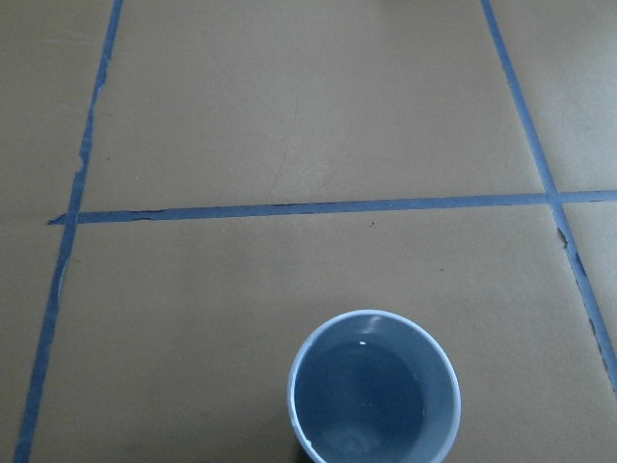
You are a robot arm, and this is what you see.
Q: From the viewpoint of this shot, is the spot at pixel (x=34, y=394) under 70 centimetres away?
A: Yes.
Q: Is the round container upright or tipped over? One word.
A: Upright
Q: The spot at pixel (x=467, y=276) and the spot at pixel (x=438, y=367): which one is nearer to the camera?
A: The spot at pixel (x=438, y=367).
Q: For the blue cup at (x=375, y=391) and the spot at pixel (x=460, y=39), whose distance to the camera is larger?
A: The spot at pixel (x=460, y=39).
Q: I'm trying to figure out how much farther back the spot at pixel (x=283, y=164) is than the spot at pixel (x=156, y=396). Any idea?
A: Approx. 9.0 centimetres.
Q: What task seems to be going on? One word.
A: Unclear
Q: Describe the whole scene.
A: A pale, bluish-grey cup-like container is near the bottom of the view, seen from above. It is on a plain brownish-grey surface marked with strips of blue tape that cross to form a grid.
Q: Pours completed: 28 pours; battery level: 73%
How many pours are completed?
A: 28 pours
